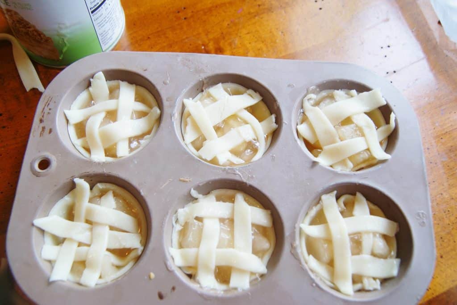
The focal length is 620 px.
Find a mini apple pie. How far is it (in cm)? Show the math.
Pixel: (93, 234)
Edges: (50, 277), (136, 200)
Span in the image = √((136 - 50)² + (277 - 200)²) = 115 px
Actual span ≈ 6.9 cm
Distance = focal length × actual span / span in the image = 620 × 6.9 / 115 = 37.2 cm
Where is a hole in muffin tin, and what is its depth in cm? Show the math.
Pixel: (64, 191)
Edges: (33, 246), (139, 191)
Span in the image = √((139 - 33)² + (246 - 191)²) = 119 px
Actual span ≈ 7.2 cm
Distance = focal length × actual span / span in the image = 620 × 7.2 / 119 = 37.5 cm
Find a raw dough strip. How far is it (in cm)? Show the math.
Pixel: (85, 232)
Edges: (33, 221), (140, 244)
Span in the image = √((140 - 33)² + (244 - 221)²) = 109 px
Actual span ≈ 6.5 cm
Distance = focal length × actual span / span in the image = 620 × 6.5 / 109 = 37.0 cm
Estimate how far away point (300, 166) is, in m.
0.375
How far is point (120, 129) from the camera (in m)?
0.386
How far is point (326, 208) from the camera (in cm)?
37.0
